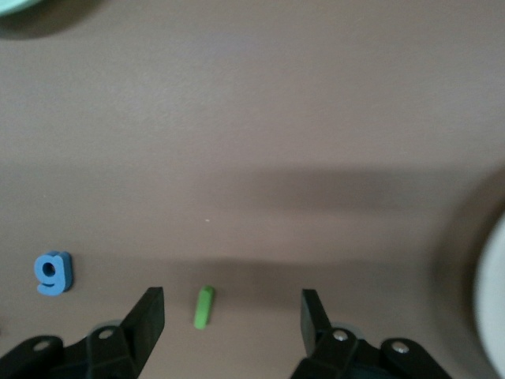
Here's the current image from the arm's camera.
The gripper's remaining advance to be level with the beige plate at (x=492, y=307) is 3.0 cm.
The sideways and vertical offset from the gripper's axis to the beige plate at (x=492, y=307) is 16.6 cm to the right and 2.0 cm down.
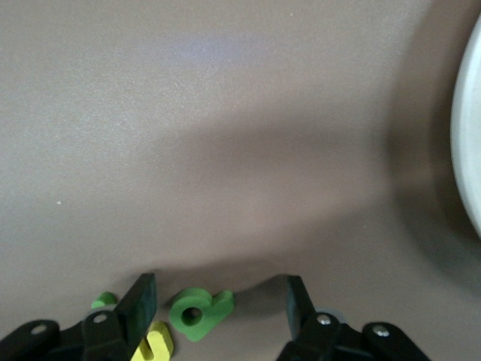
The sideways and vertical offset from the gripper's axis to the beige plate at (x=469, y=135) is 9.9 cm to the right and 8.3 cm up.
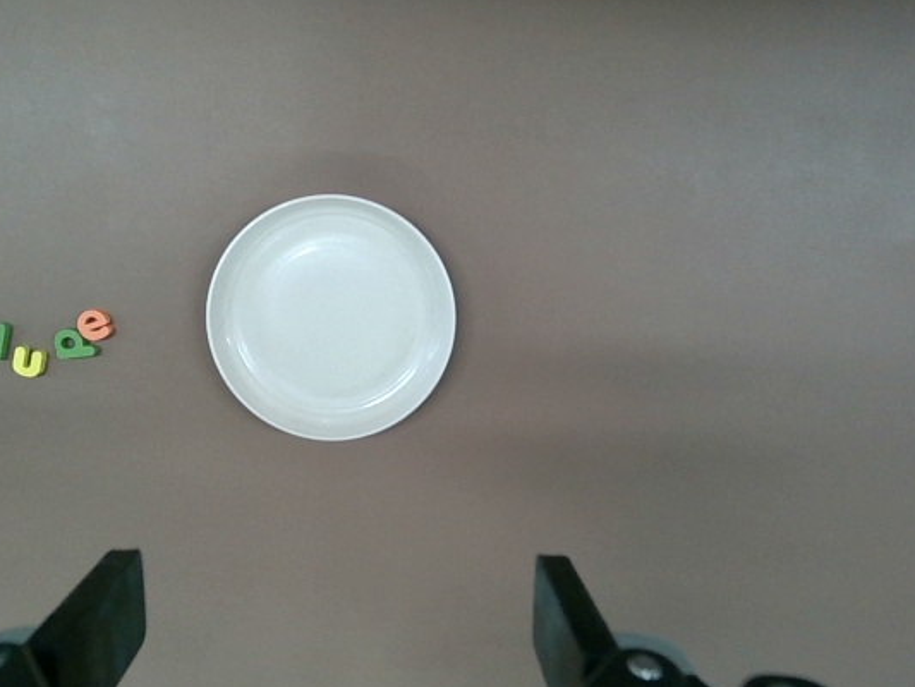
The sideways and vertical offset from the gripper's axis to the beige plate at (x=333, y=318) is 3.1 cm to the left and 2.2 cm up.
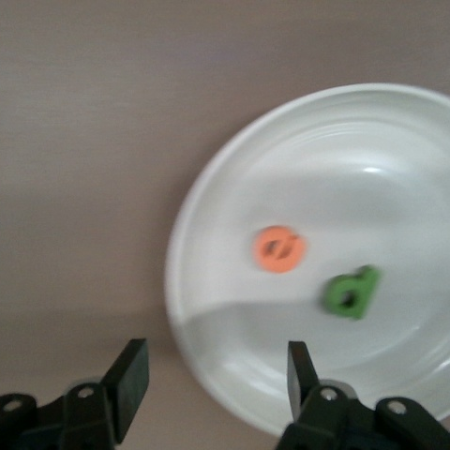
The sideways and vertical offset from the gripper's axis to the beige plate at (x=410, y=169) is 10.2 cm to the right and 8.7 cm up.
